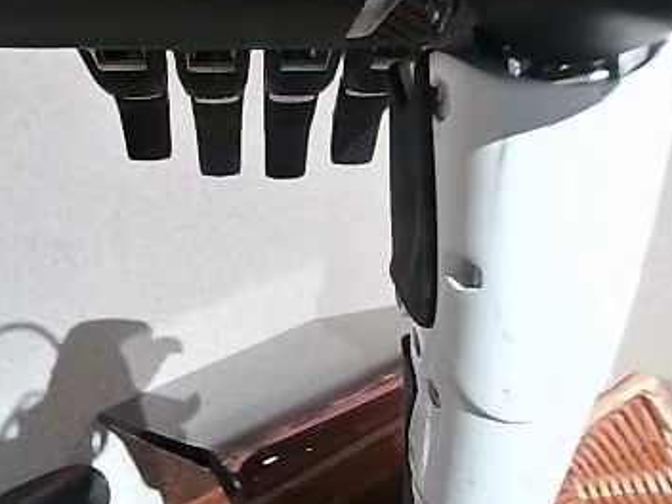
estimated depth of the point at [369, 285] (mm):
713
farthest of the point at [661, 493] and the point at [52, 191]:
point at [52, 191]
estimated depth of the point at [167, 325] (mm):
605
